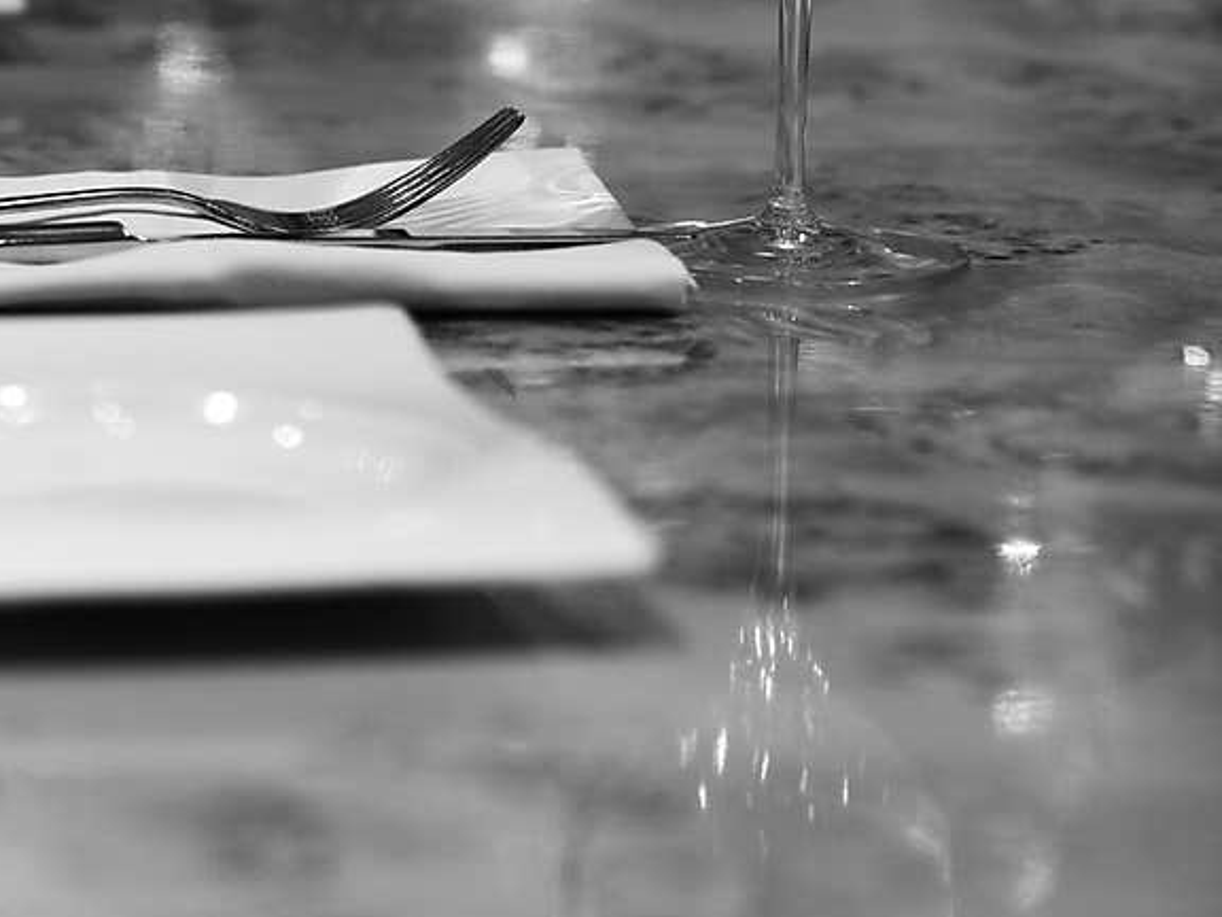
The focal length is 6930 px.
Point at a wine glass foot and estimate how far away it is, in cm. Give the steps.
Position in the image: (819, 262)
Opposite edges: (684, 255), (966, 268)
Apparent size = √((966 − 684)² + (268 − 255)²) = 282 px
Real size ≈ 6.4 cm
Depth = focal length × real size / apparent size = 6930 × 6.4 / 282 = 157.3 cm
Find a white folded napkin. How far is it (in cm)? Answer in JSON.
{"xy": [172, 249], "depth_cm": 148.3}
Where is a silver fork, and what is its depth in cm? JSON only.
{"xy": [90, 206], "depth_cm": 152.8}
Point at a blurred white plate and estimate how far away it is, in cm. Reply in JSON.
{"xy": [134, 457], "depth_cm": 133.6}
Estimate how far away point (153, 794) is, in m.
1.22
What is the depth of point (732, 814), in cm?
121.9
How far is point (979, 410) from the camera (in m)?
1.45
